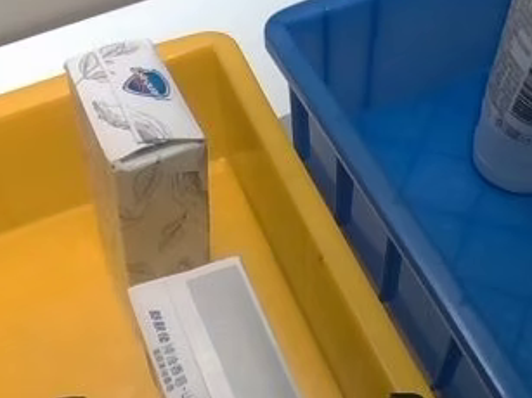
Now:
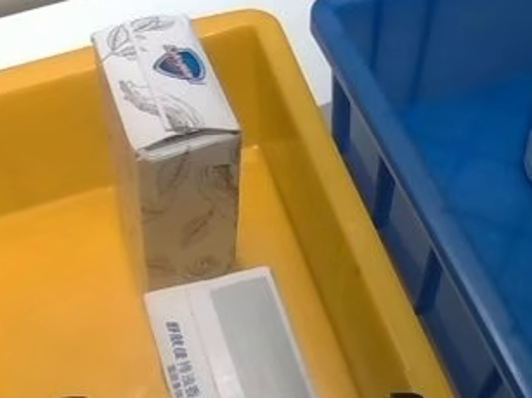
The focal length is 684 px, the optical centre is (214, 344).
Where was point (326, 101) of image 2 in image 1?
[285, 112]
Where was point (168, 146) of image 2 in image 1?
[141, 157]
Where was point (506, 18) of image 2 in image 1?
[445, 25]
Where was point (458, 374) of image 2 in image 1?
[423, 351]
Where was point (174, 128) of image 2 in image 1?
[144, 141]
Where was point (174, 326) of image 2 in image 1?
[156, 314]
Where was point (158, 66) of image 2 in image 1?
[127, 86]
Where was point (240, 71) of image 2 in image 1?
[203, 89]
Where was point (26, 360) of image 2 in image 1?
[22, 370]
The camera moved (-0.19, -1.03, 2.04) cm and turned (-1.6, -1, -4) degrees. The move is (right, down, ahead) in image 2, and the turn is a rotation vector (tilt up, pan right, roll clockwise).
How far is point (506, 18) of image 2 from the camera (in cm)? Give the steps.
Same point in image 1: (445, 25)
Lens distortion: small
Without the rotation = (445, 25) rotated by (1.6, 1, 4) degrees = (484, 17)
Disparity in x = 484 - 506 = -22 px
Pixels from centre = 484 - 214 = 270 px
Depth = (focal length × move right - pixels from centre × move ahead) / disparity = (684 × (-0.19) - 270 × 2.04) / (-22) = (-129.96 - 550.8) / (-22) = -680.76 / (-22) = 30.9 cm
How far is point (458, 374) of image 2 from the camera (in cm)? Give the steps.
Same point in image 1: (423, 351)
Lens distortion: small
Without the rotation = (423, 351) rotated by (1.6, 1, 4) degrees = (436, 347)
Disparity in y = 347 - 374 = -27 px
Pixels from centre = 347 - 344 = 3 px
Depth = (focal length × move down - pixels from centre × move ahead) / disparity = (684 × (-1.03) - 3 × 2.04) / (-27) = (-704.52 - 6.12) / (-27) = -710.64 / (-27) = 26.3 cm
